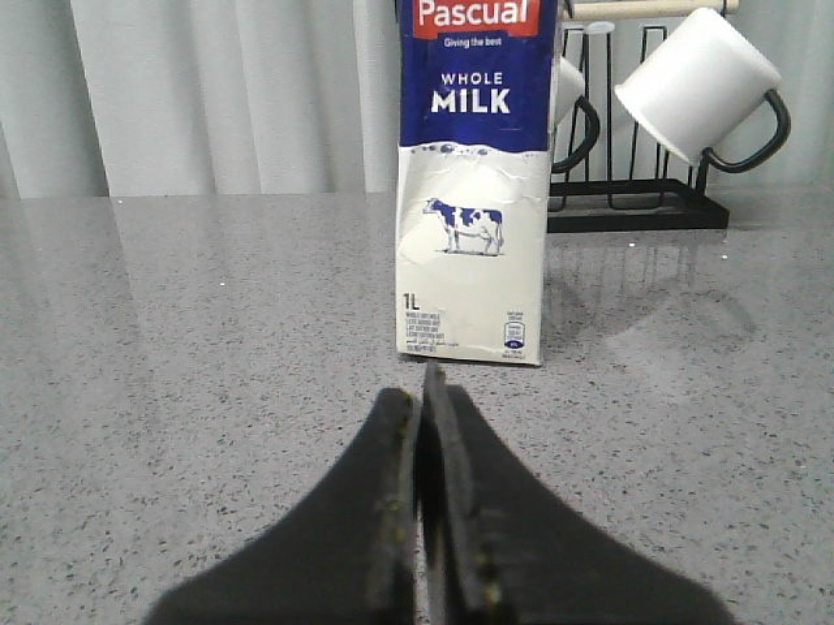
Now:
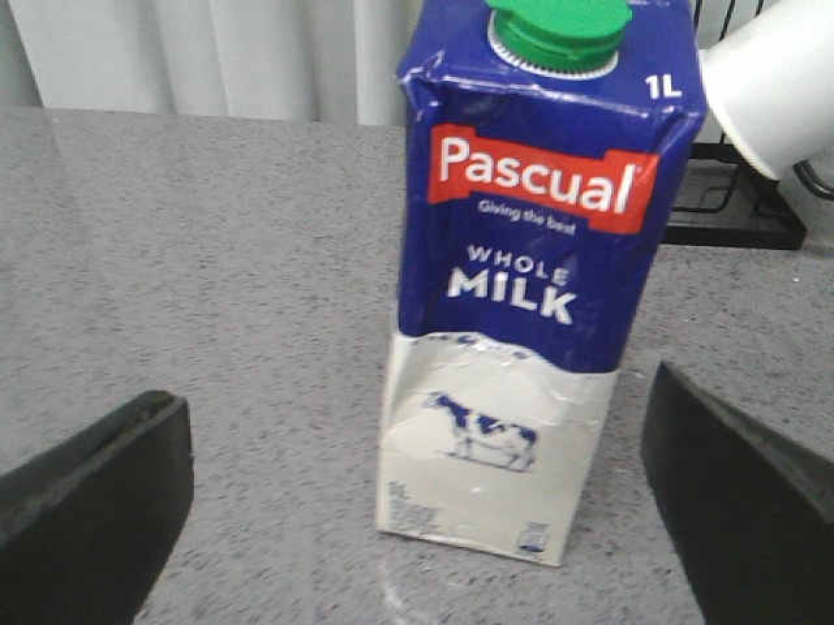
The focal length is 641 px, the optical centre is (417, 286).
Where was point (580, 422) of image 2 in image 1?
[529, 199]
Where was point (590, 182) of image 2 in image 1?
[505, 6]
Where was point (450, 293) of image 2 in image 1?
[432, 110]
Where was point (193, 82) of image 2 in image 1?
[233, 170]
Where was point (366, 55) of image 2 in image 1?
[370, 135]
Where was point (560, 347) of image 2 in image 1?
[506, 134]
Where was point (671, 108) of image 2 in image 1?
out of view
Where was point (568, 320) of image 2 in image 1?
[507, 110]
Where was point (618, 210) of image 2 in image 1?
[522, 19]
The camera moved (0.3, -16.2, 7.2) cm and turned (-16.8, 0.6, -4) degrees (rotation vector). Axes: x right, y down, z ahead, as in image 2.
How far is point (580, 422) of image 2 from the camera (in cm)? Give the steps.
In image 1: (529, 199)
Lens distortion: small
With the camera's turn undone = (529, 199) rotated by (16.8, -0.6, 4) degrees = (545, 3)
Disparity in y = 3 - 422 = -419 px
Pixels from centre = 3 - 286 = -283 px
Depth = (focal length · move down - pixels from centre · move ahead) / disparity = (641 · (-16.2) - (-283) · 7.2) / (-419) = (-10384.2 - (-2037.6)) / (-419) = -8346.6 / (-419) = 19.9 cm
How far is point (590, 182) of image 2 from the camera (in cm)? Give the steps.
In image 1: (505, 6)
Lens distortion: small
With the camera's turn undone = (505, 6) rotated by (16.8, -0.6, 4) degrees = (546, -250)
Disparity in y = -250 - 182 = -432 px
Pixels from centre = -250 - 286 = -536 px
Depth = (focal length · move down - pixels from centre · move ahead) / disparity = (641 · (-16.2) - (-536) · 7.2) / (-432) = (-10384.2 - (-3859.2)) / (-432) = -6525 / (-432) = 15.1 cm
